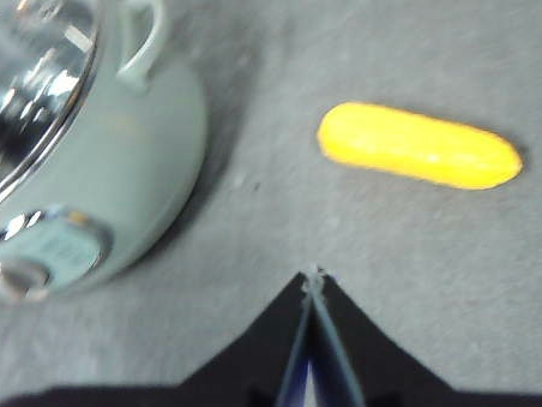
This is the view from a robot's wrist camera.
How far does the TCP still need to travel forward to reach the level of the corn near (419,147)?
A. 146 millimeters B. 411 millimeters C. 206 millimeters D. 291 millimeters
C.
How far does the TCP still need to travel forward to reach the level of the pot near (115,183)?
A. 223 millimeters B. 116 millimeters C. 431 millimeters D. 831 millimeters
A.
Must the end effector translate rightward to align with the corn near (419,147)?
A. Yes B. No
A.
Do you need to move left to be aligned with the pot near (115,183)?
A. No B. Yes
B.
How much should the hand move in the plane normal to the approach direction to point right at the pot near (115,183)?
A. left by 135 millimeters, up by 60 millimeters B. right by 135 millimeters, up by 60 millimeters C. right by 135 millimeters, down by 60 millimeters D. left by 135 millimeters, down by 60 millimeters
D.
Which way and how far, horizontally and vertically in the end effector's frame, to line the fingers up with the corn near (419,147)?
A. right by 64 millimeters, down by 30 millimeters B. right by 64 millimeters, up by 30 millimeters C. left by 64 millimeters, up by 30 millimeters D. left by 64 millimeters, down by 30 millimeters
A.
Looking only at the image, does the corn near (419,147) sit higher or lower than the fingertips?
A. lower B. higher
B.
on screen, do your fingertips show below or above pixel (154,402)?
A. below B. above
B.
